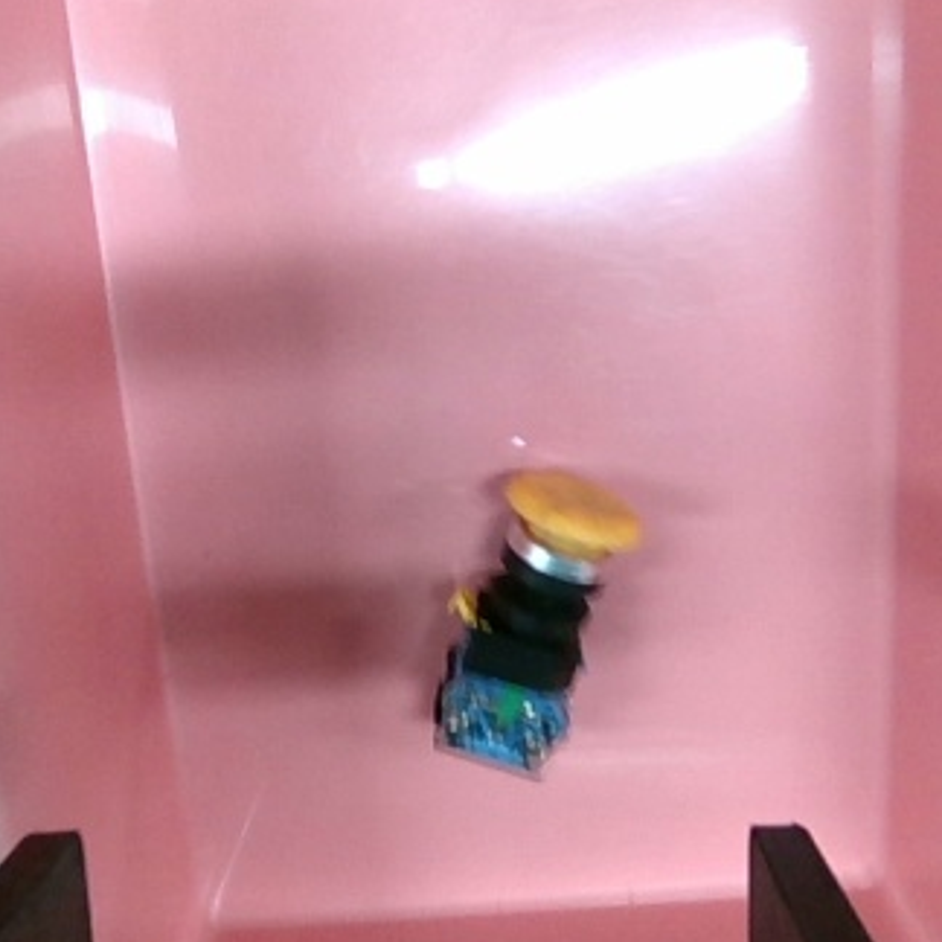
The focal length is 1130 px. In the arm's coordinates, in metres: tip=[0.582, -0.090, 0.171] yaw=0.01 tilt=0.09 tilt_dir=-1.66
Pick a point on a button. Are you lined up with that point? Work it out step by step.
Button: pixel (530, 620)
Going straight down, the gripper lands at: (458, 533)
Offset right in the picture ≈ 0.021 m
Offset up in the picture ≈ -0.018 m
Picture right, in the arm's axes = (cos(yaw), sin(yaw)) = (cos(0.01), sin(0.01)) = (1.000, 0.010)
Picture up, in the arm's axes = (-sin(yaw), cos(yaw)) = (-0.010, 1.000)
Move = offset right × picture right + offset up × picture up = 0.021 × (1.000, 0.010) + (-0.018) × (-0.010, 1.000) = (0.021, -0.018) m
Goal = tip + move = (0.582, -0.090) + (0.021, -0.018) = (0.603, -0.108) m
Length of the move = √(0.021² + (-0.018)²) = 0.028 m
Lined up (within 0.02 m)? 0.028 ≥ 0.02, so no
